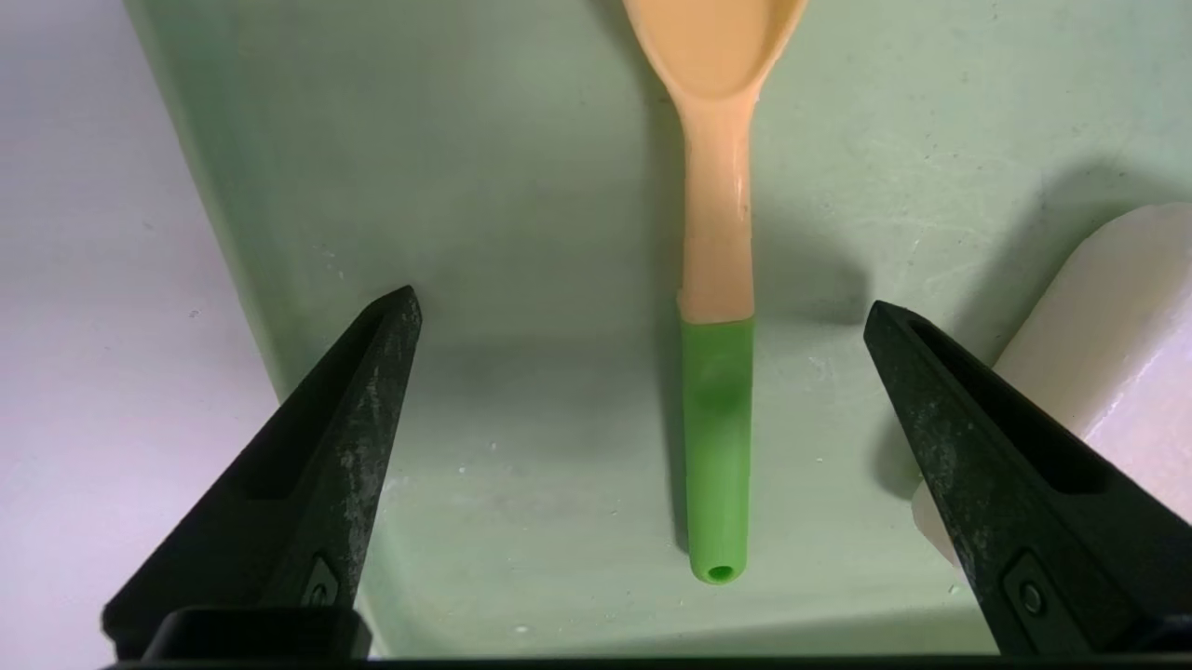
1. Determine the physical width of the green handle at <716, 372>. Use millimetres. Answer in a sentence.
The physical width of the green handle at <716, 372> comes out to 13 mm.
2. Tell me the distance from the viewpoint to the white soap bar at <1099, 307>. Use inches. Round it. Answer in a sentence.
The camera sees the white soap bar at <1099, 307> at a depth of 4 in.
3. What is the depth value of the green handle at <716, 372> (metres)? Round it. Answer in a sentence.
In camera coordinates, the green handle at <716, 372> has a depth of 0.11 m.
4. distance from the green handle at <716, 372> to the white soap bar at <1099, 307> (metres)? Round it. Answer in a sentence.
The 3D distance between the green handle at <716, 372> and the white soap bar at <1099, 307> comes to 0.07 m.
